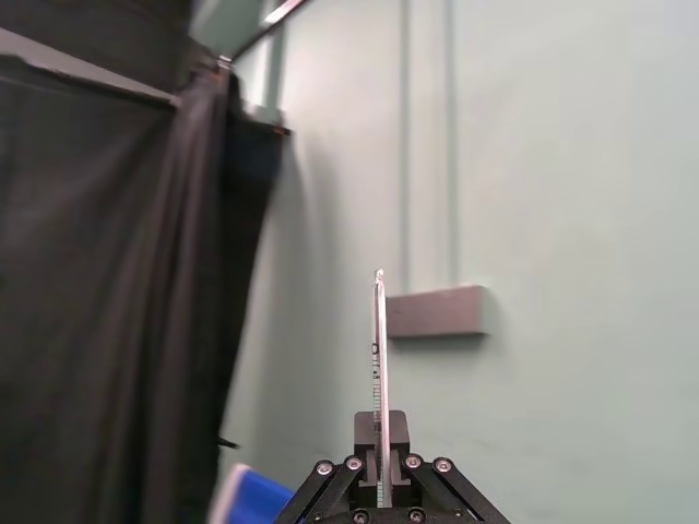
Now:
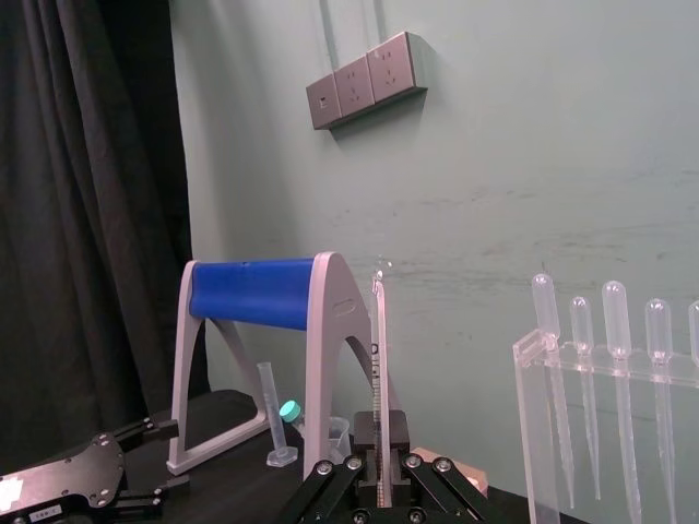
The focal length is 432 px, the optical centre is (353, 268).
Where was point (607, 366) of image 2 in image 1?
out of view
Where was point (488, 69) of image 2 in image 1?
[549, 335]
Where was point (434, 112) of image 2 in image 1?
[492, 356]
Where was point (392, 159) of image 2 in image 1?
[445, 385]
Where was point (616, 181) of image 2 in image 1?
[678, 485]
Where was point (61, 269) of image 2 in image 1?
[104, 409]
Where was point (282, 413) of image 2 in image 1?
out of view
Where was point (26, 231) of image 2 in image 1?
[88, 367]
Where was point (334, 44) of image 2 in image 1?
[408, 269]
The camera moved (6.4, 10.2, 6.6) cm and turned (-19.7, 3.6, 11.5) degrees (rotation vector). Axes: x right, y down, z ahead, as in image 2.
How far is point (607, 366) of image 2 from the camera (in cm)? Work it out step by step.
Same point in image 1: out of view, so can't triangulate
Depth by eye ≈ 29.1 cm
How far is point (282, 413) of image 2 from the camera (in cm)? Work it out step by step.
Same point in image 1: out of view, so can't triangulate
Depth by eye ≈ 47.2 cm
